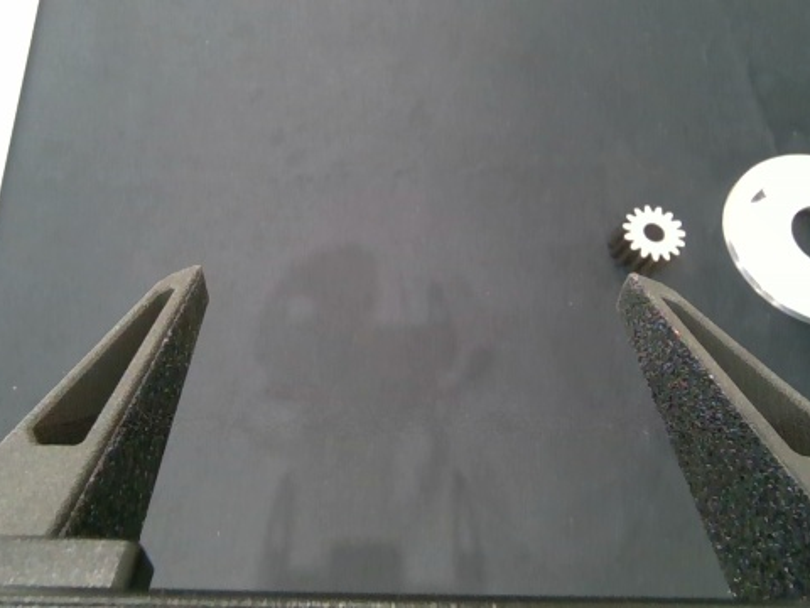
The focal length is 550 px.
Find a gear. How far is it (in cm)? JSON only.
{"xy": [647, 244], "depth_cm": 37.0}
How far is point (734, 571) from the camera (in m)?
0.084
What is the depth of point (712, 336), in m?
0.102
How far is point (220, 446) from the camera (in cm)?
34.6
